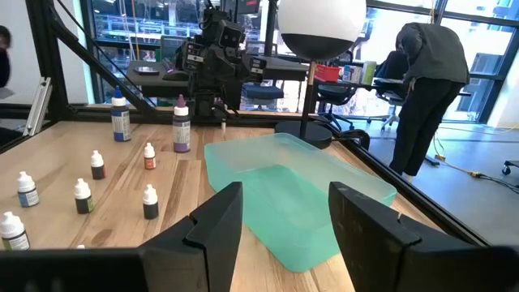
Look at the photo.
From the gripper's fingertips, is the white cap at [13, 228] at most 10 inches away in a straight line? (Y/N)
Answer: N
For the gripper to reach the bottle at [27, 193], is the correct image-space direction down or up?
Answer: down
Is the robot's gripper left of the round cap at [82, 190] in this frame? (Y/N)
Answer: N
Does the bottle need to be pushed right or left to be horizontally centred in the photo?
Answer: right
